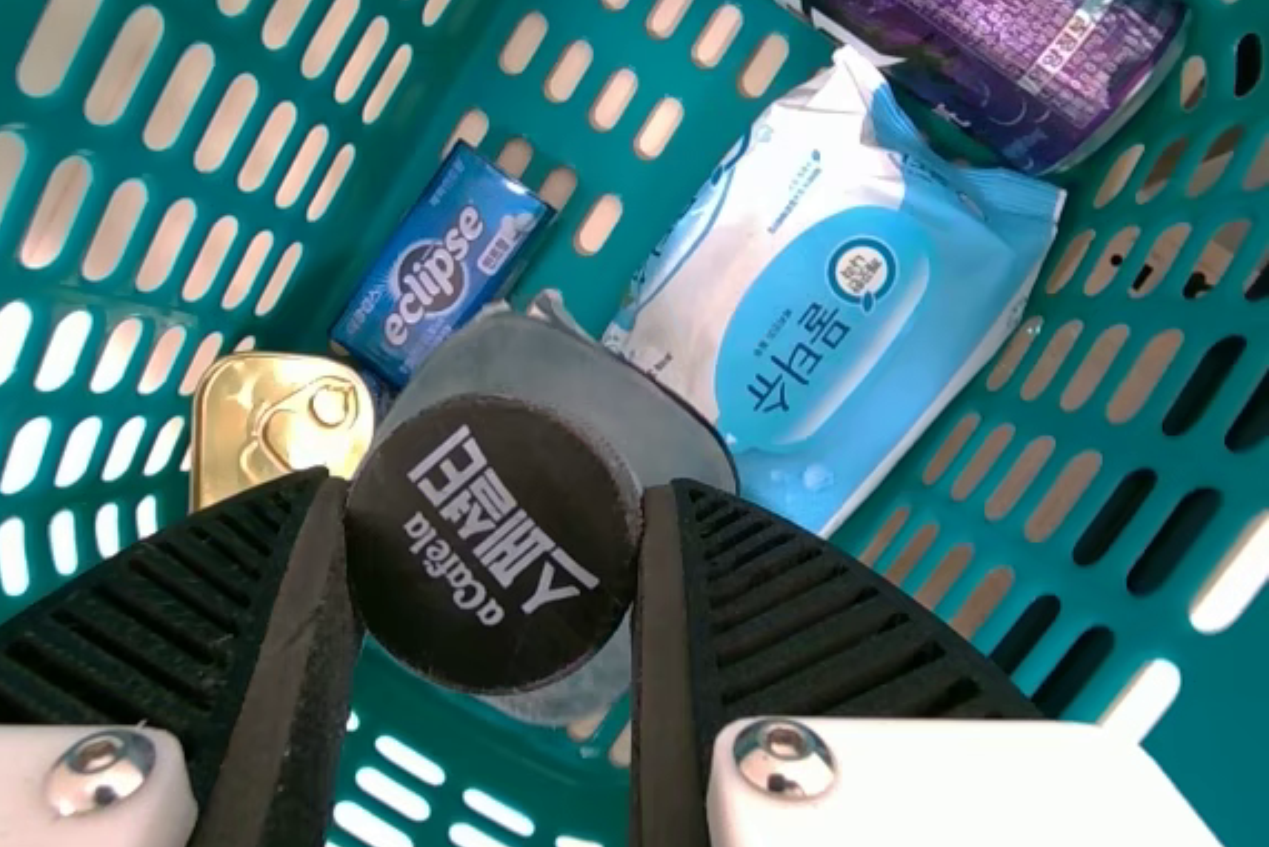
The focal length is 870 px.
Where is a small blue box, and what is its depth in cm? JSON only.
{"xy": [443, 265], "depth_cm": 27.3}
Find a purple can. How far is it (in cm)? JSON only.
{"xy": [958, 3], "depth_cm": 22.9}
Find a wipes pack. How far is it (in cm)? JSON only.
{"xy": [847, 292], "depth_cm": 25.1}
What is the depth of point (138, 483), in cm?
26.6
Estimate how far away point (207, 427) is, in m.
0.26
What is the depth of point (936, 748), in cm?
6.7
